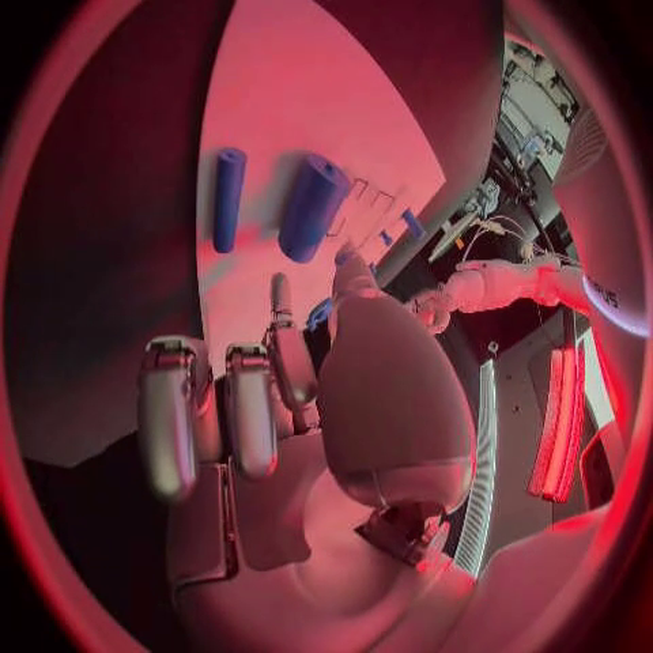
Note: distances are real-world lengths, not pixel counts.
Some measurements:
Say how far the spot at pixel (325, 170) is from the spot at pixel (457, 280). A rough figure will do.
approx. 47cm
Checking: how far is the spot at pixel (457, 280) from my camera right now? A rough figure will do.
approx. 40cm
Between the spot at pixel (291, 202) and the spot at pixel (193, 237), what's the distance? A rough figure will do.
approx. 7cm
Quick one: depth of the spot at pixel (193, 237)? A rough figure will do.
approx. 10cm
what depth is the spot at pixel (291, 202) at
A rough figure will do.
approx. 12cm
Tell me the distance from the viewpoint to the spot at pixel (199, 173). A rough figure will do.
approx. 7cm
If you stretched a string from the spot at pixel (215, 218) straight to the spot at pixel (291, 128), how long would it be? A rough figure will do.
approx. 6cm
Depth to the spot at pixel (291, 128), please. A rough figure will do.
approx. 8cm
